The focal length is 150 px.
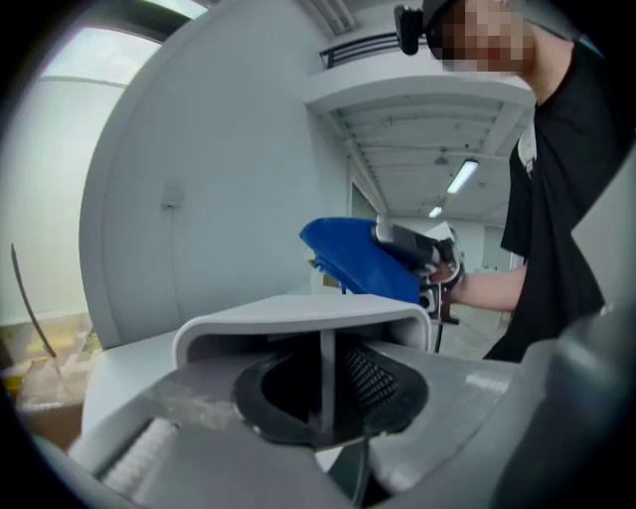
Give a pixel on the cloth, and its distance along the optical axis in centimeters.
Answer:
[362, 259], 14.5 centimeters

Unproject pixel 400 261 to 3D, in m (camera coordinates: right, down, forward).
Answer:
(0.088, 0.003, 0.159)

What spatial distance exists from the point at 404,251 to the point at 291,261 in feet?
3.42

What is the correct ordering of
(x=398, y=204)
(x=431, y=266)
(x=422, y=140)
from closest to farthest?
(x=431, y=266), (x=422, y=140), (x=398, y=204)

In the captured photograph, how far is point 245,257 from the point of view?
0.79 m

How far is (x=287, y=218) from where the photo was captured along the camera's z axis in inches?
41.37

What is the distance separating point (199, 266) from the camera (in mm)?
570

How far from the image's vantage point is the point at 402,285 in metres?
0.15

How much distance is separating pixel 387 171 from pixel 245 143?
8.850 feet

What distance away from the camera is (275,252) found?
98.6 centimetres

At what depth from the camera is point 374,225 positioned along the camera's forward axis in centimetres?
15.4

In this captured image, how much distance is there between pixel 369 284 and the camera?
0.14 metres

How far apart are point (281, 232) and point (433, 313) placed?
98.6 centimetres

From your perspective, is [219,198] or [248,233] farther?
[248,233]

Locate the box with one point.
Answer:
(52,422)

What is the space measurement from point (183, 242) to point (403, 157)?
2883mm

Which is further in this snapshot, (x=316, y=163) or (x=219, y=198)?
(x=316, y=163)

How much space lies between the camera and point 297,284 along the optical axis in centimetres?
123.5

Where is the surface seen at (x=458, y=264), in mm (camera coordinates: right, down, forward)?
(183, 7, 162)
